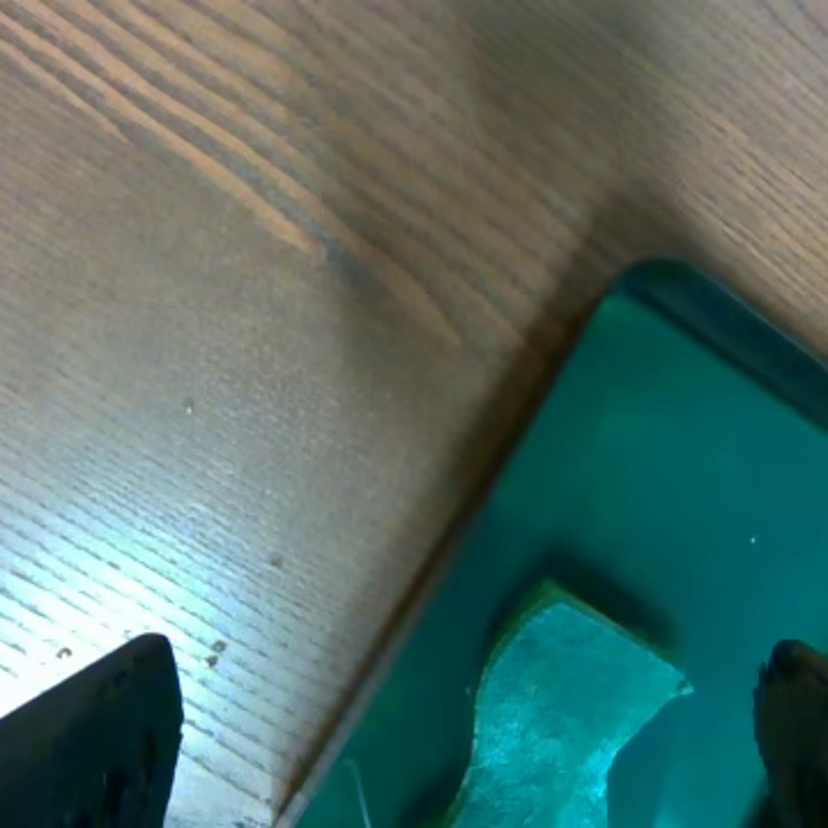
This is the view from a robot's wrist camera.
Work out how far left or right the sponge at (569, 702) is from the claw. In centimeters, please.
right by 3.6 centimeters
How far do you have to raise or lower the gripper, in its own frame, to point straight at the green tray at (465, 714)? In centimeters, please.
down by 15.3 centimeters
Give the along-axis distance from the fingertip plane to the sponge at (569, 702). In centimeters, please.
12.4 centimeters
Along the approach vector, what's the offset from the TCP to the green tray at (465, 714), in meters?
0.133 meters
